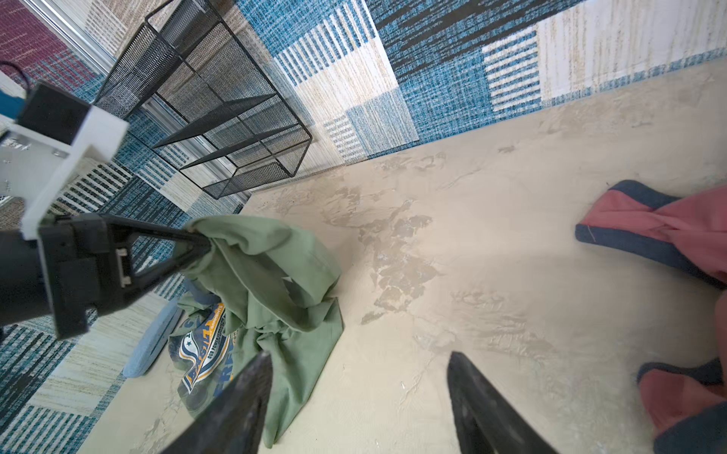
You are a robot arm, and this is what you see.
the dusty-red garment seen at 648,232 lateral offset from jaws (centimeters) ... right: 24
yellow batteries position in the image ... not in the image
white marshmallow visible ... no
